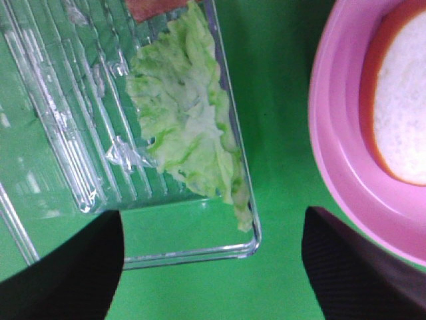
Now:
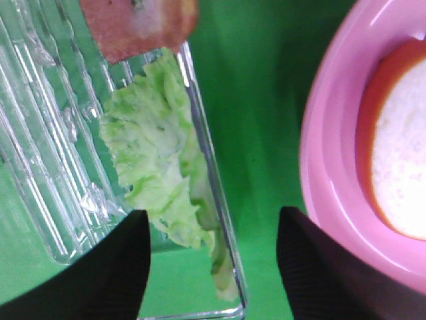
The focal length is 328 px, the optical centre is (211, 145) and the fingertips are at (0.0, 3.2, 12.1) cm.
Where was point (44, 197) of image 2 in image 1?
[72, 150]
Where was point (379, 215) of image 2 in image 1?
[379, 161]
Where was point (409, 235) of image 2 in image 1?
[406, 181]
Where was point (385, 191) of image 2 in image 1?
[385, 138]
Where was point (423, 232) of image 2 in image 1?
[420, 176]
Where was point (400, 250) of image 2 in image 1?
[399, 197]
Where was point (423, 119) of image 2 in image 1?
[420, 69]
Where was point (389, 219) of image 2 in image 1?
[388, 165]
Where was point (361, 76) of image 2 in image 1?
[365, 31]
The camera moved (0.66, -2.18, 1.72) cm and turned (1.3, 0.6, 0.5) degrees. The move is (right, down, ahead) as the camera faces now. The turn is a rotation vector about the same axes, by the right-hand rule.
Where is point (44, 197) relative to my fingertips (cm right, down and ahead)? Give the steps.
Same point in image 1: (72, 150)
Lens distortion: small
With the camera's turn undone = (72, 150) rotated by (-1.3, -0.6, -0.5) degrees = (68, 159)
Disparity in y = 159 - 197 = -38 px
Pixels from centre = 159 - 145 = 14 px
Depth = (focal length * move down - pixels from centre * move ahead) / disparity = (328 * (-2.18) - 14 * 1.72) / (-38) = (-715.04 - 24.08) / (-38) = -739.12 / (-38) = 19.5 cm
Right of the camera = (x - centre x) * depth / focal length = (44 - 211) * 19.5 / 328 = -9.9 cm
Down from the camera = (y - centre y) * depth / focal length = (197 - 145) * 19.5 / 328 = 3.1 cm
Offset = (right, down, depth) - fingertips = (-9.9, 3.1, 19.5) - (0.0, 3.2, 12.1) = (-9.9, -0.1, 7.4) cm
If I closed now, would that point be between the fingertips? no
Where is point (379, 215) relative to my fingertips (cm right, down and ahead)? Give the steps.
Same point in image 1: (379, 161)
Lens distortion: small
With the camera's turn undone = (379, 161) rotated by (-1.3, -0.6, -0.5) degrees = (375, 167)
Disparity in y = 167 - 215 = -48 px
Pixels from centre = 167 - 145 = 22 px
Depth = (focal length * move down - pixels from centre * move ahead) / disparity = (328 * (-2.18) - 22 * 1.72) / (-48) = (-715.04 - 37.84) / (-48) = -752.88 / (-48) = 15.7 cm
Right of the camera = (x - centre x) * depth / focal length = (379 - 211) * 15.7 / 328 = 8.0 cm
Down from the camera = (y - centre y) * depth / focal length = (215 - 145) * 15.7 / 328 = 3.4 cm
Offset = (right, down, depth) - fingertips = (8.0, 3.4, 15.7) - (0.0, 3.2, 12.1) = (8.0, 0.2, 3.6) cm
If I closed now, would that point be between the fingertips? no
